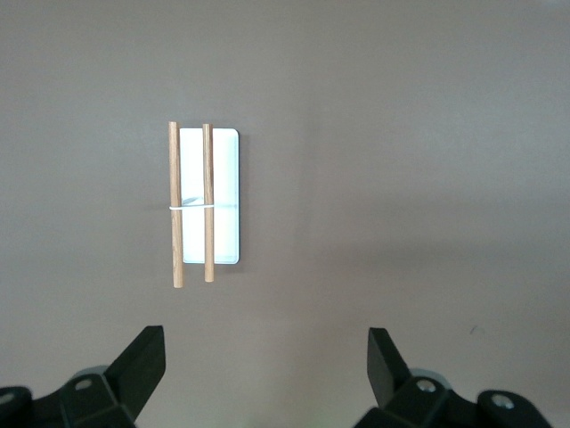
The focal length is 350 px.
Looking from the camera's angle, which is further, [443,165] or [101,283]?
[101,283]

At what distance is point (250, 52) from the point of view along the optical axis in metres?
0.590

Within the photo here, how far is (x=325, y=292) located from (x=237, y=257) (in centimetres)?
17.8

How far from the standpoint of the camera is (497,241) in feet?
2.066

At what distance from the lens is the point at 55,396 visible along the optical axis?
10.7 centimetres

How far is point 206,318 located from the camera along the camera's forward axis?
2.161ft

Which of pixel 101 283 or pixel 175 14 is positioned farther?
pixel 101 283

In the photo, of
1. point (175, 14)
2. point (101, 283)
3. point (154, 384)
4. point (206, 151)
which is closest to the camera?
point (154, 384)

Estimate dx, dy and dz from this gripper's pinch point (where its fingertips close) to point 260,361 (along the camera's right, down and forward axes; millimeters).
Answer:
(-43, 217, 505)

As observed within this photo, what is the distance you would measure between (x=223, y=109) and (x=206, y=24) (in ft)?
0.469

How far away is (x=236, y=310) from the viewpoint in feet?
2.151

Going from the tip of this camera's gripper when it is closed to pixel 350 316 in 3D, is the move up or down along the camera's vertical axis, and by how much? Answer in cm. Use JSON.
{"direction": "down", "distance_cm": 12.6}

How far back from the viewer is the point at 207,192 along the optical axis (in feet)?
1.727

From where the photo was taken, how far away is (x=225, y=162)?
0.609 metres

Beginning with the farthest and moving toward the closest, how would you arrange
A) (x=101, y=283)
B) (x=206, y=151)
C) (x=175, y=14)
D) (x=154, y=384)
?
1. (x=101, y=283)
2. (x=175, y=14)
3. (x=206, y=151)
4. (x=154, y=384)

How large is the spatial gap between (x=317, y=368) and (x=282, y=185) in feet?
1.188

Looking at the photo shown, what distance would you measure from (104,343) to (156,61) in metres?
0.538

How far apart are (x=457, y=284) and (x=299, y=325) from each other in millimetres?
306

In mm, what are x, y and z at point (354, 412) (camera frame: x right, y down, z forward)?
(134, 387, 682)

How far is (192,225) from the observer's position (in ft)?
2.043

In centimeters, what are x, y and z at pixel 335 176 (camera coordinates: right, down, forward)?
(8.5, -7.3, 61.8)

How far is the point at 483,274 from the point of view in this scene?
0.639 meters

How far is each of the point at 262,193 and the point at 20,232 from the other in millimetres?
459

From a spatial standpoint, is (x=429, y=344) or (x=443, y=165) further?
(x=429, y=344)

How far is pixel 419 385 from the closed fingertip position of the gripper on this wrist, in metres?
0.075

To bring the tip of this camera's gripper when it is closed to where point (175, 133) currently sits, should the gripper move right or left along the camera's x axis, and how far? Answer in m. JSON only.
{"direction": "left", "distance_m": 0.144}

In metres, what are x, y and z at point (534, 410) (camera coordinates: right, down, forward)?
(0.070, 0.055, 0.097)
